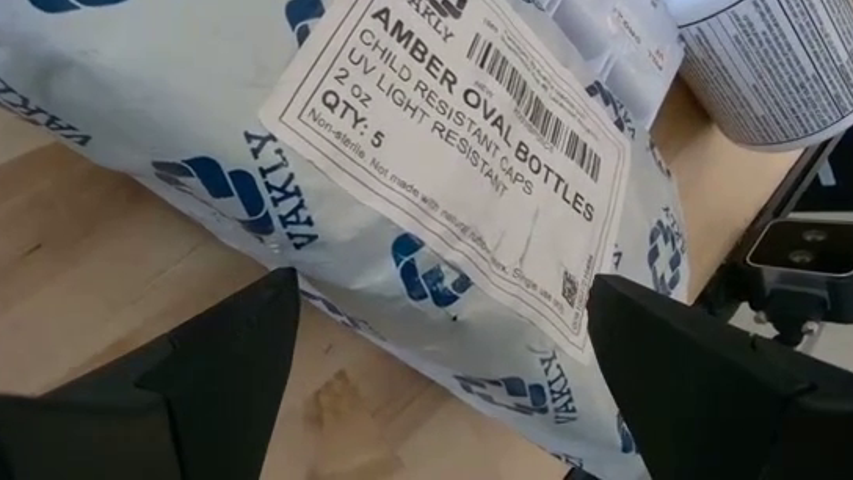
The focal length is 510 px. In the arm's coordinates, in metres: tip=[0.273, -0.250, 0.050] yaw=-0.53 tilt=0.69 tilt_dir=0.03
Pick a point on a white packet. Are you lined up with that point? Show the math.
White packet: at (364, 151)
Going straight down, the gripper lands at: (444, 292)
Offset right in the picture: about -0.019 m
Offset up in the picture: about 0.029 m
Picture right, in the arm's axes = (cos(yaw), sin(yaw)) = (cos(-0.53), sin(-0.53)) = (0.863, -0.506)
Picture up, in the arm's axes = (-sin(yaw), cos(yaw)) = (0.506, 0.863)
Move = offset right * picture right + offset up * picture up = -0.019 * (0.863, -0.506) + 0.029 * (0.506, 0.863) = (-0.002, 0.035) m
Target = tip + move = (0.273, -0.250) + (-0.002, 0.035) = (0.271, -0.215) m
Distance to move = sqrt((-0.002)^2 + 0.035^2) = 0.035 m
Lined up (within 0.02 m)? 0.035 >= 0.02, so no
